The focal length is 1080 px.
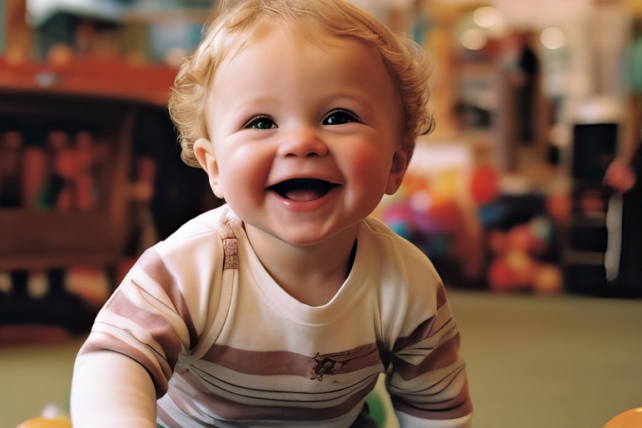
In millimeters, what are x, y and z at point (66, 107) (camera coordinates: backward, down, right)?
(-2944, -295, -707)

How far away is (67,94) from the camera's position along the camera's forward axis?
2867mm

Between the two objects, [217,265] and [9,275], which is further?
[9,275]

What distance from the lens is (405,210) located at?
5127mm

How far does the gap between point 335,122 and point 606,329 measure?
2659 millimetres

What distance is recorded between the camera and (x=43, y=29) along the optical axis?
244 inches

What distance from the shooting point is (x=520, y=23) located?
21.7ft

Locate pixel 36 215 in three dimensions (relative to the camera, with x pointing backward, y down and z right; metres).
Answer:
(-2.83, 0.00, -0.76)

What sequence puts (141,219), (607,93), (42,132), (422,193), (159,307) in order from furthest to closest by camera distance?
(607,93), (422,193), (141,219), (42,132), (159,307)

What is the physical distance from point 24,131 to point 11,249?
0.33 m

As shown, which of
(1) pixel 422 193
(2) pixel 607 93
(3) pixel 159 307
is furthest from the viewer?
(2) pixel 607 93

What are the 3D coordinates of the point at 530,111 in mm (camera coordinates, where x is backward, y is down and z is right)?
(-5514, -517, 1052)

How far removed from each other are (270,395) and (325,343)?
0.07 m

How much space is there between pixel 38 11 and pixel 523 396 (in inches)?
192

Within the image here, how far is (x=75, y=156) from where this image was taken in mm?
2950

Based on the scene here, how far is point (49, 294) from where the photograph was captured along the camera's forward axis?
3.11m

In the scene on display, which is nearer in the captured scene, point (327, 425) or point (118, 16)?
point (327, 425)

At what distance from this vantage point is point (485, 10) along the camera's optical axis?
6476 millimetres

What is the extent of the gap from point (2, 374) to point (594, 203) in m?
3.38

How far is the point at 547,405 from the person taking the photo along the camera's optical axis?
2008 mm

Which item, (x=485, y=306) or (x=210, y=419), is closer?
(x=210, y=419)

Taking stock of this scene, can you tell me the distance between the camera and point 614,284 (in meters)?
4.73

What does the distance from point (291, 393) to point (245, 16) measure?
1.16 feet
